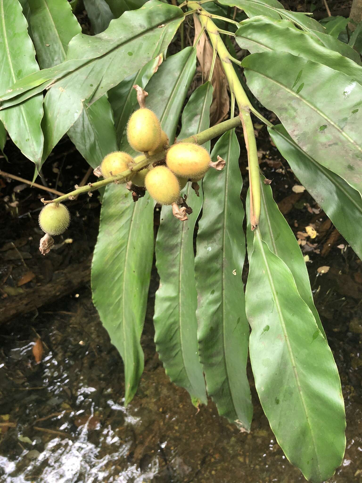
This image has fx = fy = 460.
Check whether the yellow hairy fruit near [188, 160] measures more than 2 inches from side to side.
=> No.
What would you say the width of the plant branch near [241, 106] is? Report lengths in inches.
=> 0.4
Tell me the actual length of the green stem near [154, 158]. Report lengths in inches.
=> 5.8
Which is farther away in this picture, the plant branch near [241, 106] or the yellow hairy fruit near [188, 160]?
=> plant branch
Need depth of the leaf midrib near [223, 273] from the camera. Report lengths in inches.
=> 16.5
